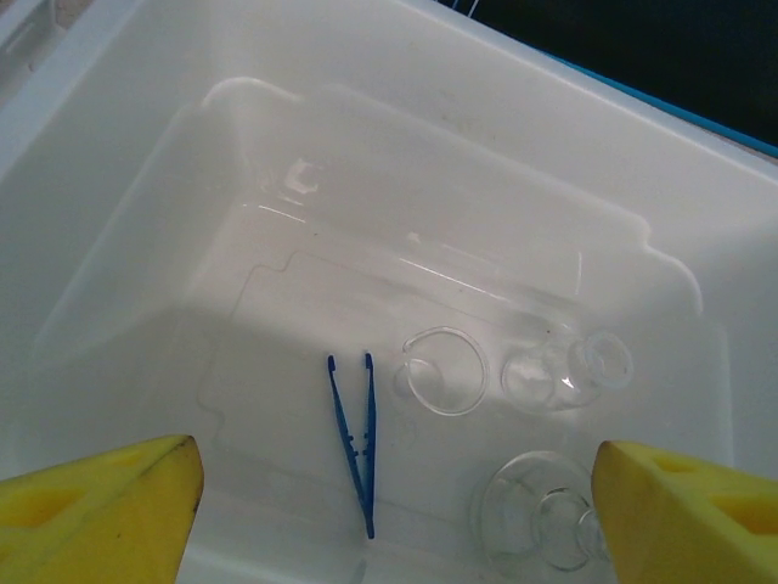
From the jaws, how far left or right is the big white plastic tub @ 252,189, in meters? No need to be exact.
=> left 0.10
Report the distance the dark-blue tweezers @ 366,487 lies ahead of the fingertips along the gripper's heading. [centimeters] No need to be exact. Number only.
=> 13
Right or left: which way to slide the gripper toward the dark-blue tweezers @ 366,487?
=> left
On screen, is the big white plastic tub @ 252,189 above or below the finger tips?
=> above
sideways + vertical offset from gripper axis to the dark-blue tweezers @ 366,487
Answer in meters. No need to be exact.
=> left 0.02, down 0.16
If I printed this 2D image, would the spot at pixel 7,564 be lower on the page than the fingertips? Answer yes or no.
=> yes
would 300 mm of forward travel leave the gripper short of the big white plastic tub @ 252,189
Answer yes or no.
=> no
